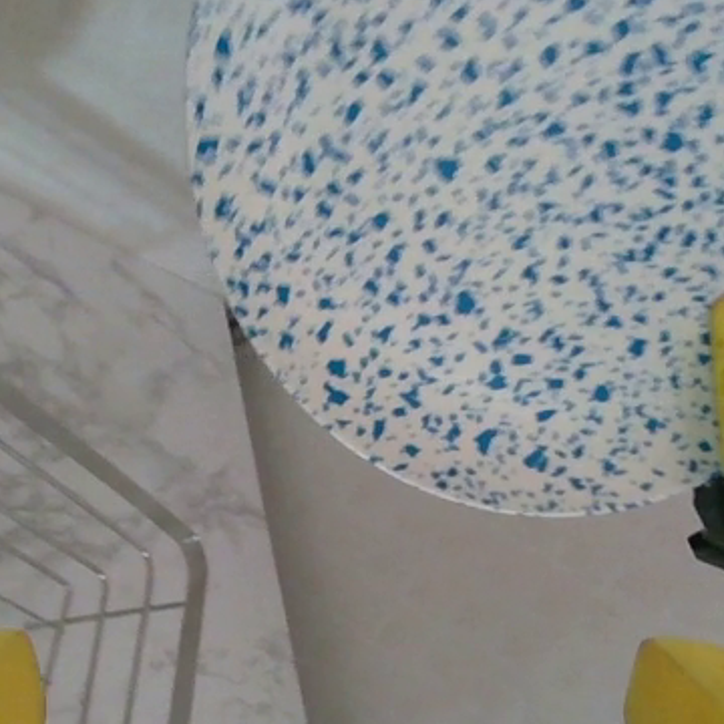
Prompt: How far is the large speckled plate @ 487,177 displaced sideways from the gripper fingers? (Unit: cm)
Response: 4.8 centimetres right

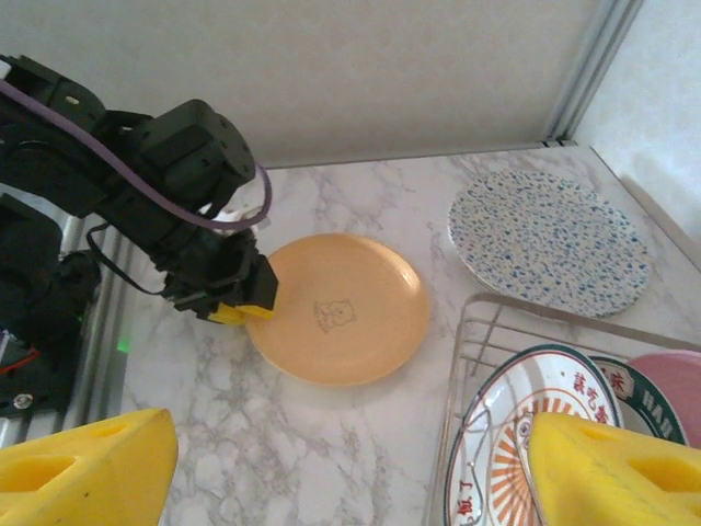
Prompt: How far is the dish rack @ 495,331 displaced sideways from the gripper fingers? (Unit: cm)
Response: 15.9 centimetres right

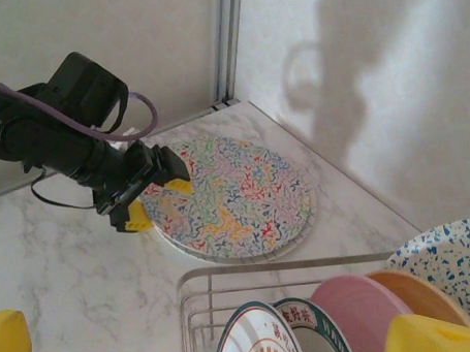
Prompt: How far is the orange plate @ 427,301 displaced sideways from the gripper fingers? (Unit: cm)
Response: 16.4 centimetres right

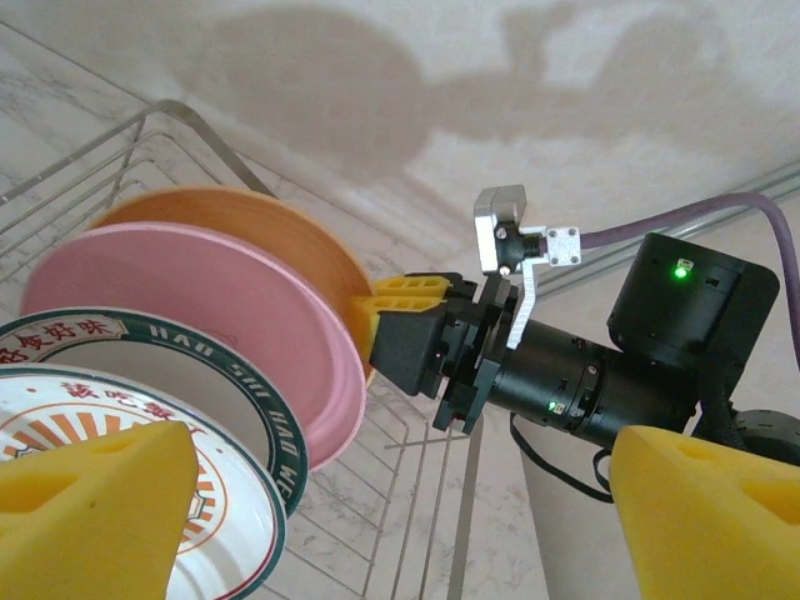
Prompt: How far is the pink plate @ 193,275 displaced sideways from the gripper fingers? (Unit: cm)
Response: 11.3 centimetres left

